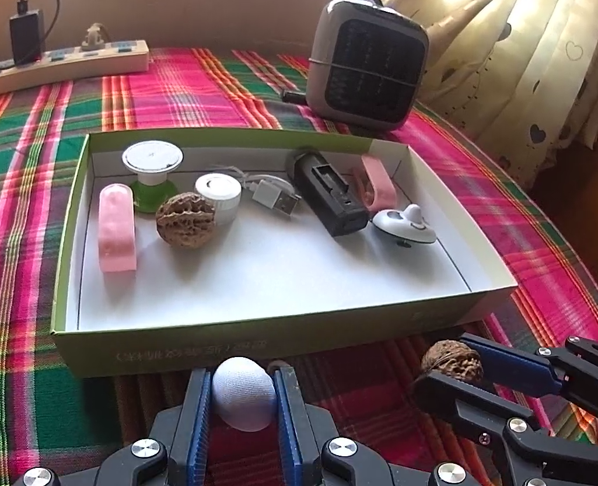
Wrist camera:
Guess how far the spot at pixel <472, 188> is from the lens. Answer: 35.9 cm
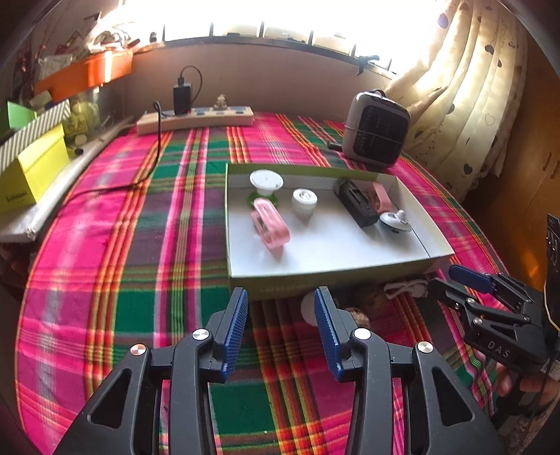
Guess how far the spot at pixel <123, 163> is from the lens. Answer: 26.5 cm
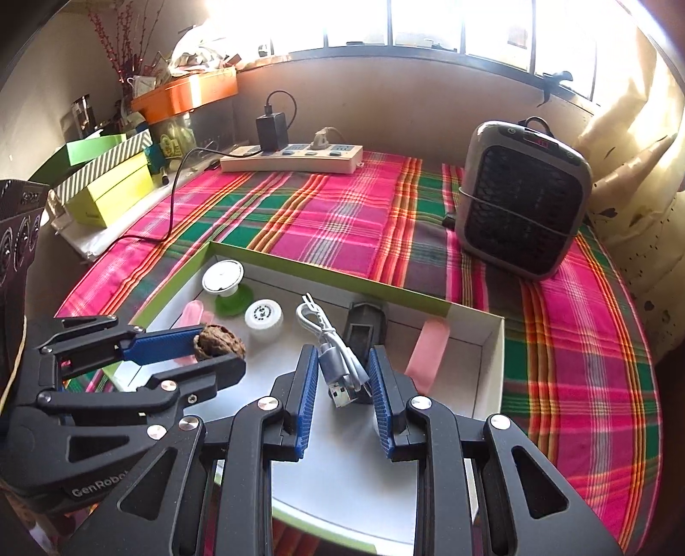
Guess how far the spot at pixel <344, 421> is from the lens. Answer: 14.2 cm
